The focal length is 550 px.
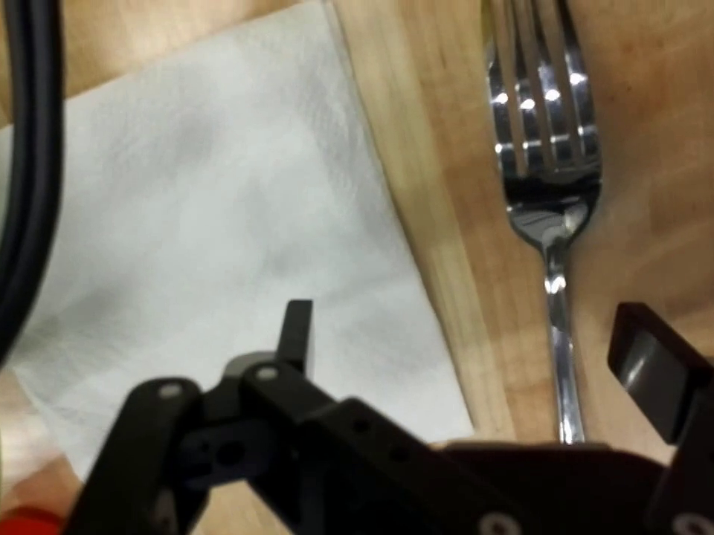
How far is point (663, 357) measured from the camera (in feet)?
0.436

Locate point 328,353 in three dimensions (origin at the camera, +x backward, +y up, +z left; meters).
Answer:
(-0.191, -0.030, 0.010)

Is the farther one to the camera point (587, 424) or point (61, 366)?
point (61, 366)

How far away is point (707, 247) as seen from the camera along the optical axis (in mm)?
157

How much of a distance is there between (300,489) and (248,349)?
102 mm

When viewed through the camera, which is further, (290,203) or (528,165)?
(290,203)

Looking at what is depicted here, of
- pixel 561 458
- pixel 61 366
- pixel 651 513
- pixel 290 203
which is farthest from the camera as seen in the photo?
pixel 61 366

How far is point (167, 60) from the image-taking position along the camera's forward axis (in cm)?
16.7

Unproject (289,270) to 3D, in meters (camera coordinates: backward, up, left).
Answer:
(-0.183, -0.001, 0.022)

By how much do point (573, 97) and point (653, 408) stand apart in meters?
0.084

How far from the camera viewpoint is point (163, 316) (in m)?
0.199

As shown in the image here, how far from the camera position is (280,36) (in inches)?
6.25

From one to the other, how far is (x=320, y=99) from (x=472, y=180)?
0.051m

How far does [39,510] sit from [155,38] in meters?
0.211

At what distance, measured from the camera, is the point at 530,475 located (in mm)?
89

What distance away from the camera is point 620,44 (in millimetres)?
145

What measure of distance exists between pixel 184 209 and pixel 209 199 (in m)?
0.010

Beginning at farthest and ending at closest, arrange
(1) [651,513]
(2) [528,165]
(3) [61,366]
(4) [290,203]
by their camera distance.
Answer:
(3) [61,366] → (4) [290,203] → (2) [528,165] → (1) [651,513]

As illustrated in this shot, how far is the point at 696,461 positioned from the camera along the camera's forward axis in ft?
0.275

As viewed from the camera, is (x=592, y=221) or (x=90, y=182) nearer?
(x=592, y=221)

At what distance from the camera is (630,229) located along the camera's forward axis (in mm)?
159

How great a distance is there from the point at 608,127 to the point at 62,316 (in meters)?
0.196

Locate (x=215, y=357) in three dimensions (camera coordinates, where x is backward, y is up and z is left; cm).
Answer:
(-20.1, -3.3, 5.2)
